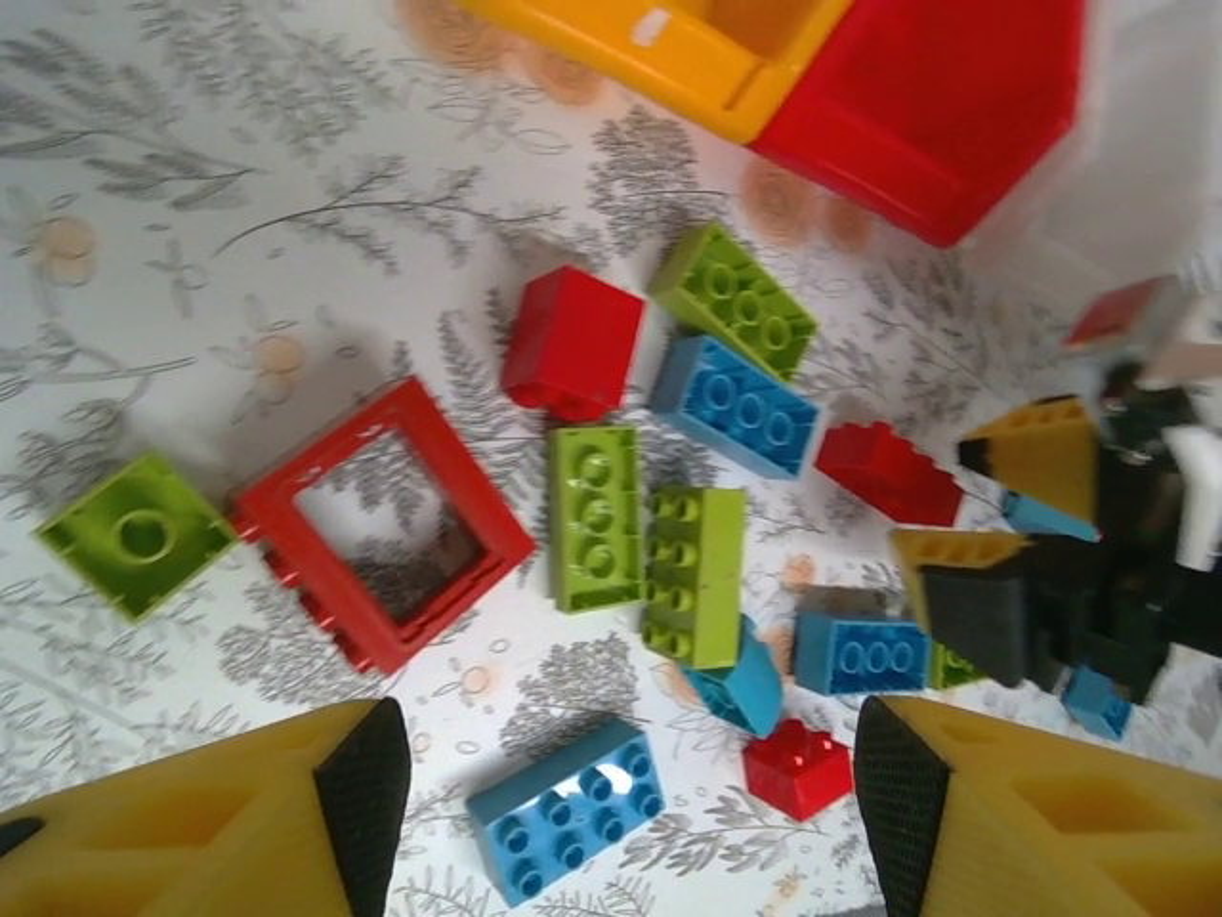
The true length of the blue brick, not its pixel size, is 64 millimeters.
A gripper closing on the blue brick needs an opening of about 36 millimeters.
The depth at the blue brick is 244 millimeters.
